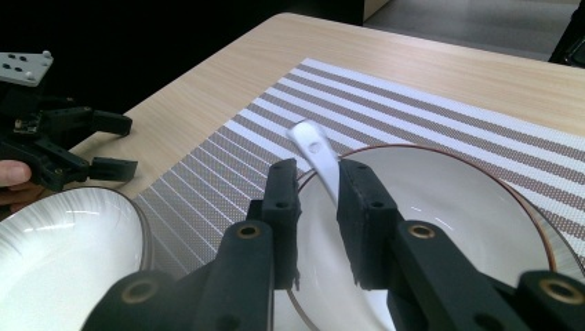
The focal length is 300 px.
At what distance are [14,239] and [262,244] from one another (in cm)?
29.8

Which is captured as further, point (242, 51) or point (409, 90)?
point (242, 51)

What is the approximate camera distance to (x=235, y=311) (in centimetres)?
4.9

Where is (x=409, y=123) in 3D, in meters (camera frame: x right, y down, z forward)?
(0.112, -0.039, 0.285)

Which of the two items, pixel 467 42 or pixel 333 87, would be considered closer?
pixel 333 87

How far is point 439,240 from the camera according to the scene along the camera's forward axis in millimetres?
66

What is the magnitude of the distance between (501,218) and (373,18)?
6.262 ft

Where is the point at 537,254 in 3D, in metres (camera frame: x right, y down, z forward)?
(0.088, 0.032, 0.106)

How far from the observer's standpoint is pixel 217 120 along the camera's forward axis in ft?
1.144

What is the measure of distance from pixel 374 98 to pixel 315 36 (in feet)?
0.566

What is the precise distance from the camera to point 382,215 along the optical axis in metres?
0.075

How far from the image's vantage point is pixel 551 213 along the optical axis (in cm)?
20.4

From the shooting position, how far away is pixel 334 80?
0.353 metres

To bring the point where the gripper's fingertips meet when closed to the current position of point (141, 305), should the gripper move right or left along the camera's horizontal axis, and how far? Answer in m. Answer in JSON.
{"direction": "left", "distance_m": 0.036}

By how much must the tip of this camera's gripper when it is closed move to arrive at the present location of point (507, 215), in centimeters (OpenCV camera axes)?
(9.4, 1.8, 2.9)

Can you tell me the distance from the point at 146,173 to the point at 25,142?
0.332 ft

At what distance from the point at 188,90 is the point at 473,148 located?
1.129 feet

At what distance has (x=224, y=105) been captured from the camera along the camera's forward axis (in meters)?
0.367

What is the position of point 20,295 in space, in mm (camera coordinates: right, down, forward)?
(-214, 103, 235)

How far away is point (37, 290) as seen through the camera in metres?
0.235

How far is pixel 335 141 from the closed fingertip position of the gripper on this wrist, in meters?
0.182

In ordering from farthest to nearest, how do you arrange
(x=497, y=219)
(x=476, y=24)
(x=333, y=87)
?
(x=476, y=24), (x=333, y=87), (x=497, y=219)

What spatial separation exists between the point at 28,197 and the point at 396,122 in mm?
367

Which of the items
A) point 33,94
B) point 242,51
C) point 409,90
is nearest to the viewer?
point 33,94

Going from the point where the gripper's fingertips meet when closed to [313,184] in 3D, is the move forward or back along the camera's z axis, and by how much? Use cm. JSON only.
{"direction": "forward", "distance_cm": 5.7}

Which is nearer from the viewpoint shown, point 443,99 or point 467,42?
point 443,99

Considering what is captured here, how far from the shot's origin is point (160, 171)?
0.313m
